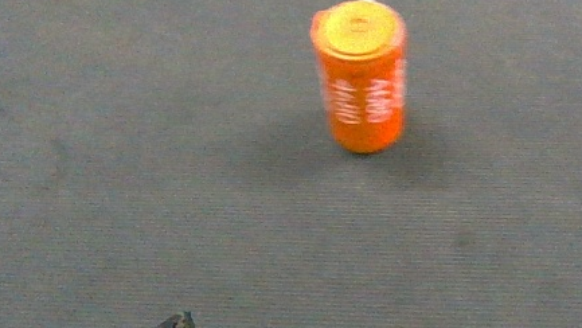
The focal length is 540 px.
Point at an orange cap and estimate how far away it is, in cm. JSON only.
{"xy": [359, 75], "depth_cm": 25.5}
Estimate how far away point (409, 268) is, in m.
0.28
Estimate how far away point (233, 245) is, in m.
0.29
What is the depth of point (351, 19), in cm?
25.7
